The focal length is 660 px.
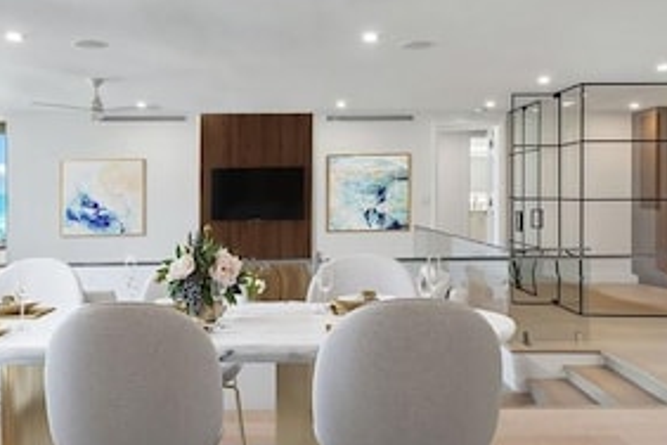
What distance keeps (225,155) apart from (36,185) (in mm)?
2811

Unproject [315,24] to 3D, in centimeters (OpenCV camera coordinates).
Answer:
(-13, -129, 425)

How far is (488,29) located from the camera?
4.55 m

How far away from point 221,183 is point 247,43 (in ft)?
15.7

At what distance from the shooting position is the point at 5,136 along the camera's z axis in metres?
9.25

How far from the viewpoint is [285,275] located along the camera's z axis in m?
5.20

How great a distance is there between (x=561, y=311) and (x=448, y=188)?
179 inches

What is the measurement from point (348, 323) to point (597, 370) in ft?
14.3

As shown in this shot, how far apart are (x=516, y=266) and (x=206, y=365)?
3.91 metres

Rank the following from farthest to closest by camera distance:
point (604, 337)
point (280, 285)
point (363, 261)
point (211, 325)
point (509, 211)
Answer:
point (509, 211) → point (604, 337) → point (280, 285) → point (363, 261) → point (211, 325)

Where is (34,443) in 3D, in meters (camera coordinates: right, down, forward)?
(-1.11, 0.81, 2.38)

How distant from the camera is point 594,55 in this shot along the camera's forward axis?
18.4ft

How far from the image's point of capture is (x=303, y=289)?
5215mm

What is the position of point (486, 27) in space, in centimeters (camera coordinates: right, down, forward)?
(99, -131, 448)

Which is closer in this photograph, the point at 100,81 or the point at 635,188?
the point at 100,81

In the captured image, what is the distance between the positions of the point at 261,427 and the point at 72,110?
20.8 ft

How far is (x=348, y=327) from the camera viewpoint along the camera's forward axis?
190 centimetres

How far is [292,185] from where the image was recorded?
9514mm

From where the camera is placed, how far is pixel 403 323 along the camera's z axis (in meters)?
1.88

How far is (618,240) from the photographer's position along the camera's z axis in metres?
9.70

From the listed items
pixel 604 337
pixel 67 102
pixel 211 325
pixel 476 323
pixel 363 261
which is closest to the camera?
pixel 476 323

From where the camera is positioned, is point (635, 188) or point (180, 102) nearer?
point (180, 102)

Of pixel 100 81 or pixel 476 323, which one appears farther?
pixel 100 81
